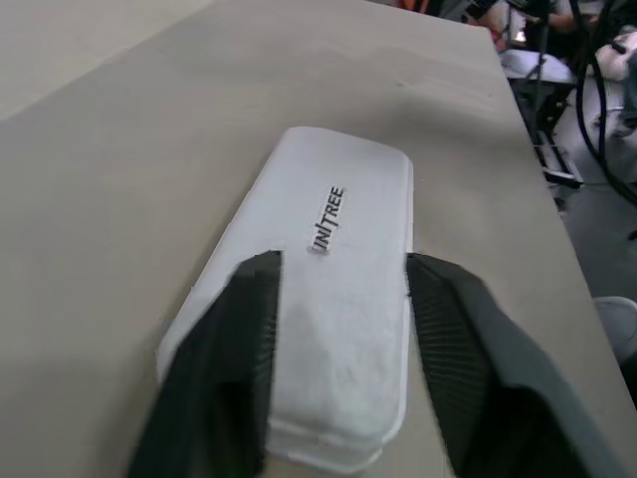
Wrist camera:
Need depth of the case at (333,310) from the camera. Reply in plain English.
Its depth is about 144 mm.
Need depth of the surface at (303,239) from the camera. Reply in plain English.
Its depth is about 174 mm.
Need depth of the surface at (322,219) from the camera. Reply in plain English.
Its depth is about 187 mm.
